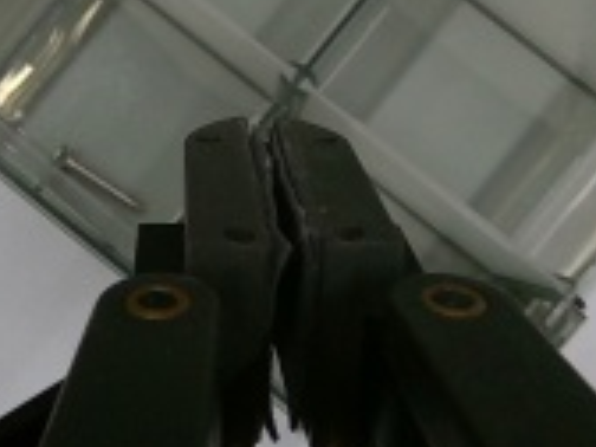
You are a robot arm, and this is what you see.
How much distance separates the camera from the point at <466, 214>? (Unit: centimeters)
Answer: 16.3 centimeters
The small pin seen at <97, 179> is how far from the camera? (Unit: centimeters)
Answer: 18.1 centimeters
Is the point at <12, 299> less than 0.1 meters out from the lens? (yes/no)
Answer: no
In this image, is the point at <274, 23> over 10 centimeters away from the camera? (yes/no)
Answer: yes
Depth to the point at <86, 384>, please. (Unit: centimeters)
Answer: 6.3 centimeters
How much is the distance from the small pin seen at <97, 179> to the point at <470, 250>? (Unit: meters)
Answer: 0.088 meters
